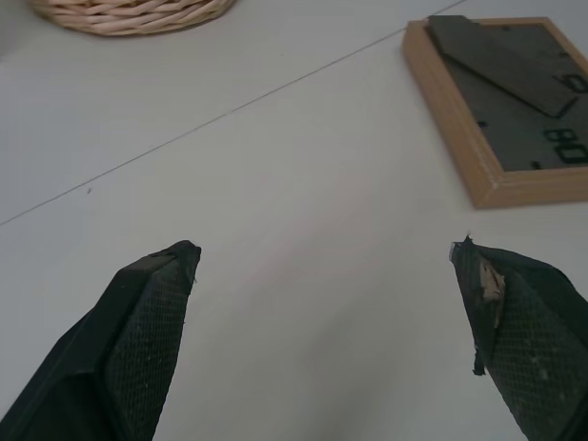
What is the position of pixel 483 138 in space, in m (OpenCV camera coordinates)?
(0.109, -0.047, 0.216)

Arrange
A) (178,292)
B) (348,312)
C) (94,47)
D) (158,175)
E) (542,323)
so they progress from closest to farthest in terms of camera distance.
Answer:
(542,323) < (178,292) < (348,312) < (158,175) < (94,47)

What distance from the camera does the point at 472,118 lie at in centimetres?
22.3

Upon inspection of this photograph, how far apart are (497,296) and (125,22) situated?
30.8 centimetres

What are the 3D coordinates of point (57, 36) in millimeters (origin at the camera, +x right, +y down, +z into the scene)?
(-187, -146, 293)

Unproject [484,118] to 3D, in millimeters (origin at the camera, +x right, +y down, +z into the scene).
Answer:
(115, -62, 226)

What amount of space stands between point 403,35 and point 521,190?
0.17 m

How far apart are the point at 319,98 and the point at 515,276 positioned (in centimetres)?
21.7

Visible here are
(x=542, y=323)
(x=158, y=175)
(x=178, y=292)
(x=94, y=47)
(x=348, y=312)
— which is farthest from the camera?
(x=94, y=47)

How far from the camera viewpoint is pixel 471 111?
0.23 metres

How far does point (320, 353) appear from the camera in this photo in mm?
157

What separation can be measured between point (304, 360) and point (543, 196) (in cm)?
16.7

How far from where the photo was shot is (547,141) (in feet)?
0.71

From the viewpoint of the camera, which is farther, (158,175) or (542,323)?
(158,175)

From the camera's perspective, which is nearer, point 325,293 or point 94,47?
point 325,293

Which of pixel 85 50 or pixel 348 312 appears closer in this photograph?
pixel 348 312

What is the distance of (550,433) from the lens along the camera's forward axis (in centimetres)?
6.4

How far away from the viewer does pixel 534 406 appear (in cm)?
6.8

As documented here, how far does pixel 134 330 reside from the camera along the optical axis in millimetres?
65

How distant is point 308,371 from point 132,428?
3.81 inches

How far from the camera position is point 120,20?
0.28 m

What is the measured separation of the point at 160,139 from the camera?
241 mm

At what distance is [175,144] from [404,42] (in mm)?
186
